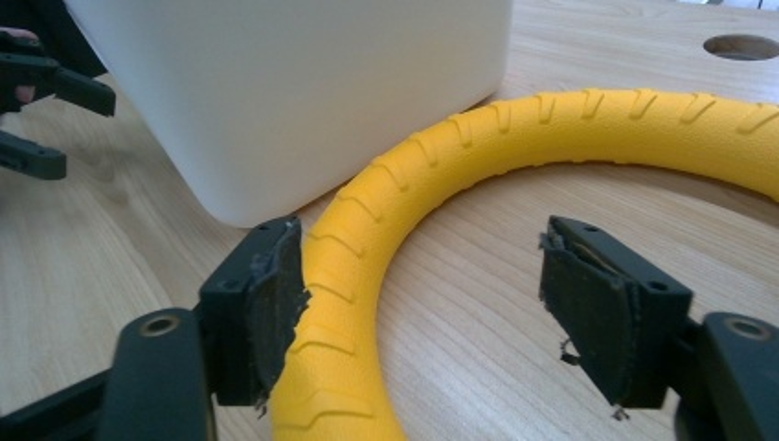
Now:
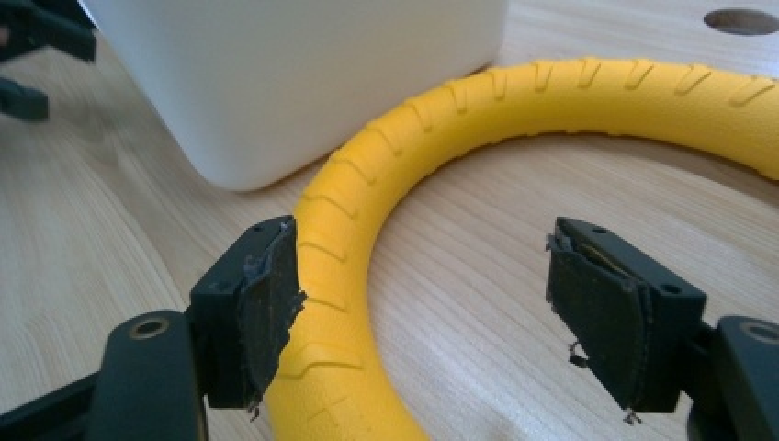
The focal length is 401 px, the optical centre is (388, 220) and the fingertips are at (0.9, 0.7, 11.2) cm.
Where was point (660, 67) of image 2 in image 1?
[663, 96]
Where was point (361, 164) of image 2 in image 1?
[366, 201]
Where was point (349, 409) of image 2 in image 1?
out of view
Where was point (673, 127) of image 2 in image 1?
[681, 155]
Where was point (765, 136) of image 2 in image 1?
[776, 163]
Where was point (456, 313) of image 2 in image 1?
[468, 352]
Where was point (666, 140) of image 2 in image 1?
[675, 168]
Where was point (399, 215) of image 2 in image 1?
[407, 251]
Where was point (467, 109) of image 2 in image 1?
[472, 142]
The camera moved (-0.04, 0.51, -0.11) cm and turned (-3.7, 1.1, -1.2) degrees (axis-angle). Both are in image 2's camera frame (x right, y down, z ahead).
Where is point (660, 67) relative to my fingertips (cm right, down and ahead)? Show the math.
In image 1: (663, 96)
Lens distortion: small
Without the rotation = (663, 96) rotated by (3.7, -1.1, 1.2) degrees = (660, 75)
Disparity in y = 75 − 67 = 8 px, too small to triangulate
Estimated depth ≈ 20.9 cm
Right of the camera ≈ 14.3 cm
Down from the camera ≈ -8.1 cm
From the fingertips = (right, down, depth) − fingertips = (14.3, -8.1, 20.9) − (0.9, 0.7, 11.2) = (13.4, -8.8, 9.7) cm
Between the fingers? no
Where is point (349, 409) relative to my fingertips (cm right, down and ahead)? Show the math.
In image 1: out of view, so can't triangulate
Estimated depth ≈ 11.4 cm
Right of the camera = (x − centre x) × depth ÷ focal length = (349 − 388) × 11.4 ÷ 401 = -1.1 cm
Down from the camera = (y − centre y) × depth ÷ focal length = (409 − 220) × 11.4 ÷ 401 = 5.4 cm
From the fingertips = (right, down, depth) − fingertips = (-1.1, 5.4, 11.4) − (0.9, 0.7, 11.2) = (-2.0, 4.7, 0.2) cm
Between the fingers? no
